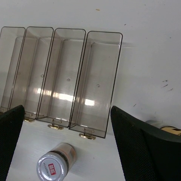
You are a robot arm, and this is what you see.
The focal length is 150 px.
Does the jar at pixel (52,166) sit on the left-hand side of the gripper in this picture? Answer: Yes.
